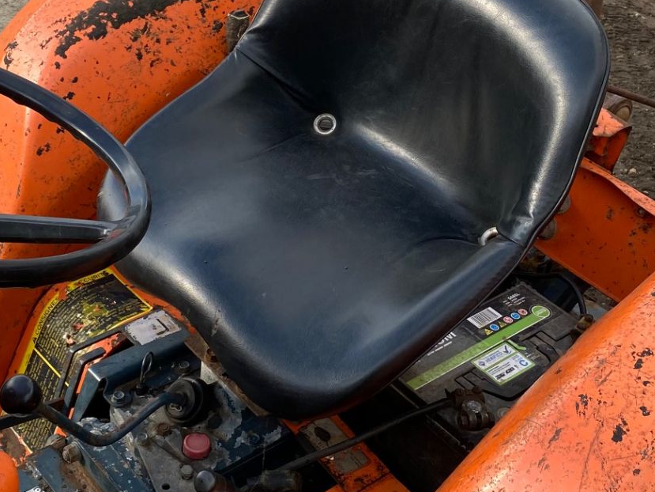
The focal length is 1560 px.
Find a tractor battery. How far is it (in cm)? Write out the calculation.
Location: (464, 383)
Edges: (385, 462), (552, 304)
Span in the image = √((552 - 385)² + (462 - 304)²) = 230 px
Physical span ≈ 22.1 cm
Depth = focal length × physical span / span in the image = 1560 × 22.1 / 230 = 149.9 cm
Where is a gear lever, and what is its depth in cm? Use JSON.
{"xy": [35, 406], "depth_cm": 124.0}
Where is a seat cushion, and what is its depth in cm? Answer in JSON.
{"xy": [386, 169], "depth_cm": 157.5}
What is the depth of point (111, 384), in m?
1.483
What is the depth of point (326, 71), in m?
1.620
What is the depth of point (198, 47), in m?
1.678
